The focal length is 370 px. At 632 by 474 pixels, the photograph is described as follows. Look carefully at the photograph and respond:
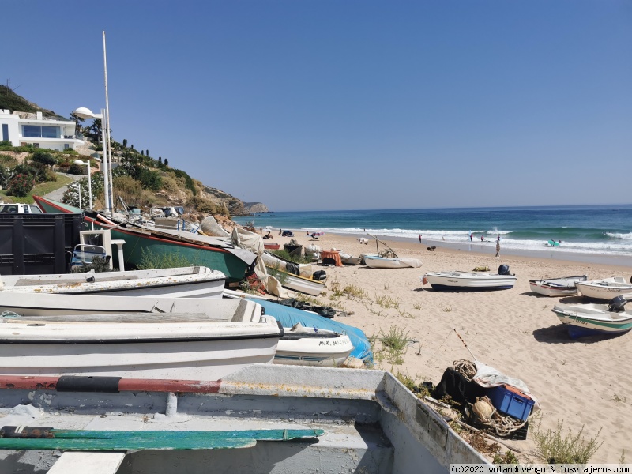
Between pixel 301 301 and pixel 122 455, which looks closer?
pixel 122 455

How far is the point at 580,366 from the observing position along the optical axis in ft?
23.4

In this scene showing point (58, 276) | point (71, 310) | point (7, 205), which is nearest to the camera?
point (71, 310)

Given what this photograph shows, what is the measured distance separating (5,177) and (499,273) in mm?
29051

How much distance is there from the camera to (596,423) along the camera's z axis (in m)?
5.13

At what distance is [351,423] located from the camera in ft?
11.4

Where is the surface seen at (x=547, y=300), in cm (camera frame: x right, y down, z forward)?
(745, 205, 1205)

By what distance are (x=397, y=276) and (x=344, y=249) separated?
12993 mm

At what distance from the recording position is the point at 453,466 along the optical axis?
245 cm

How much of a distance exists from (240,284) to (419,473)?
7.03 metres

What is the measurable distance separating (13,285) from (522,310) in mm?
11945

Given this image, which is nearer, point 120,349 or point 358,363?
point 120,349

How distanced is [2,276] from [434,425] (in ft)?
19.8

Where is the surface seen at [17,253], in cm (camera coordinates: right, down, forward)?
(-507, 28, 634)

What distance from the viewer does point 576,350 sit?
7.95 meters

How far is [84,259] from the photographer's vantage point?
672 centimetres

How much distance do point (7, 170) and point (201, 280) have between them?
27.6 meters

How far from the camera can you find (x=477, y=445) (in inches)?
157

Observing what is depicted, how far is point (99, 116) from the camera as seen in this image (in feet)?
28.7

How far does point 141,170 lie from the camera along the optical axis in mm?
30547

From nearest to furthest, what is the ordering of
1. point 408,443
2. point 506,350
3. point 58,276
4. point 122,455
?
point 122,455 → point 408,443 → point 58,276 → point 506,350

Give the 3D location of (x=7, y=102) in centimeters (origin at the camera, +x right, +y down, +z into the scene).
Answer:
(-5121, -2236, 6200)

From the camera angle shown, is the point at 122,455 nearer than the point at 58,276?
Yes
